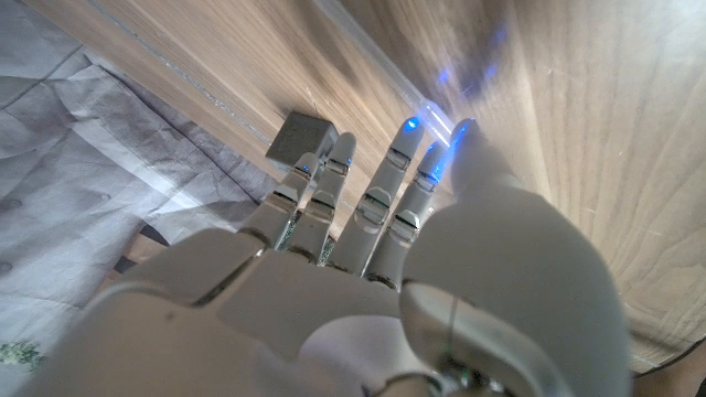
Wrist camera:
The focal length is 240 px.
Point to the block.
(x=300, y=137)
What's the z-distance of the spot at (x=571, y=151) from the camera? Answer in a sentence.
The camera sees the spot at (x=571, y=151) at a depth of 0.135 metres.
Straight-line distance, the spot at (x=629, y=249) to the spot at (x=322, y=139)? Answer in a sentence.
Measured point to point, the spot at (x=629, y=249) and the spot at (x=322, y=139) are 0.261 metres apart.
